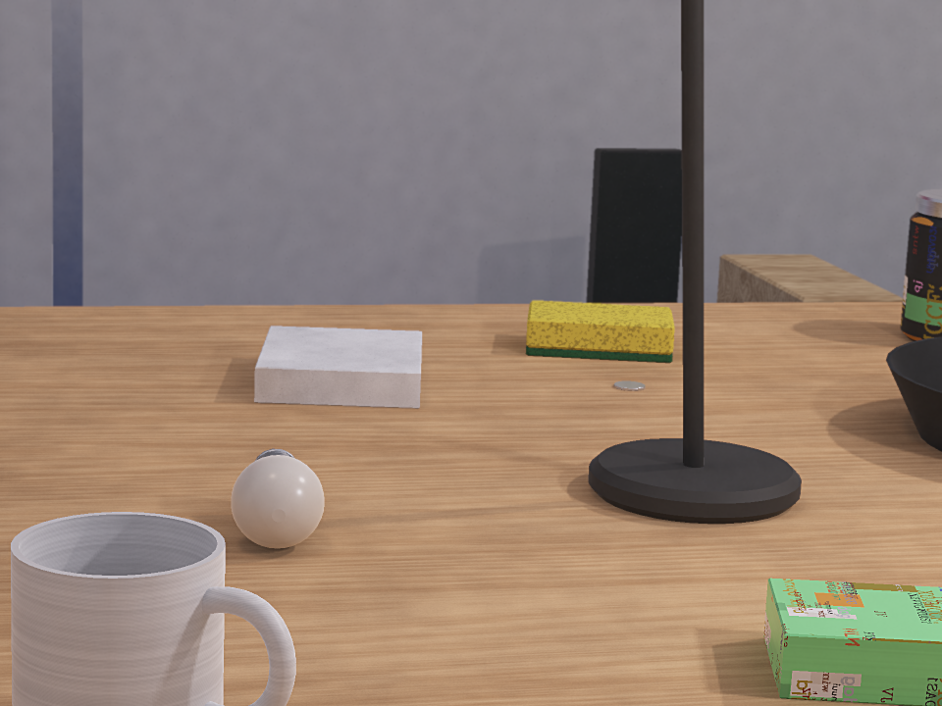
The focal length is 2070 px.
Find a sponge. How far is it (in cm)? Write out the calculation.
Position in the image: (600, 331)
Opposite edges: (526, 327), (673, 335)
Size in the image = √((673 - 526)² + (335 - 327)²) = 147 px
Real size ≈ 10.6 cm
Distance = focal length × real size / size in the image = 2070 × 10.6 / 147 = 149.3 cm
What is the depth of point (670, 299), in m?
4.102
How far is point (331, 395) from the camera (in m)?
1.331
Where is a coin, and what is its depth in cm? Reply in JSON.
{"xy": [629, 385], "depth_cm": 141.1}
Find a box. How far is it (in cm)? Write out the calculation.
Position in the image: (340, 368)
Opposite edges: (256, 364), (420, 370)
Size in the image = √((420 - 256)² + (370 - 364)²) = 164 px
Real size ≈ 10.6 cm
Distance = focal length × real size / size in the image = 2070 × 10.6 / 164 = 133.8 cm
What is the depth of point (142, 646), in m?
0.758
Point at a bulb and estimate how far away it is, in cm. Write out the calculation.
Position in the image: (277, 500)
Opposite edges: (244, 534), (310, 468)
Size in the image = √((310 - 244)² + (534 - 468)²) = 93 px
Real size ≈ 4.6 cm
Distance = focal length × real size / size in the image = 2070 × 4.6 / 93 = 102.4 cm
